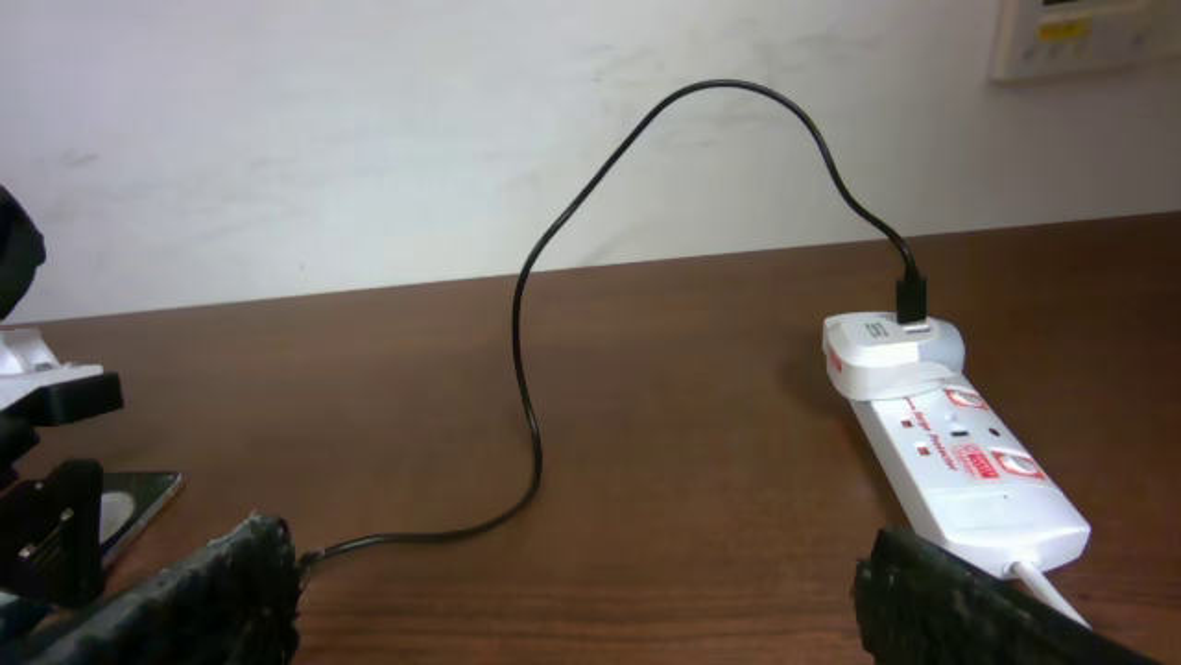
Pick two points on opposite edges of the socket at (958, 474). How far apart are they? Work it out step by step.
True span ≈ 9.9 cm
Opposite edges: (897, 400), (1030, 562)
Span in the image = √((1030 - 897)² + (562 - 400)²) = 210 px
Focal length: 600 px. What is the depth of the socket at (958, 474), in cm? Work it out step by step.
Depth = focal length × true span / span in the image = 600 × 9.9 / 210 = 28.3 cm
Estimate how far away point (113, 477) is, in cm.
40.8
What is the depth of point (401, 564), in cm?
31.3
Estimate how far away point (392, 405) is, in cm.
44.5
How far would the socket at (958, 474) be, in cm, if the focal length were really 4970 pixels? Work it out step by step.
Depth = focal length × true span / span in the image = 4970 × 9.9 / 210 = 234.3 cm
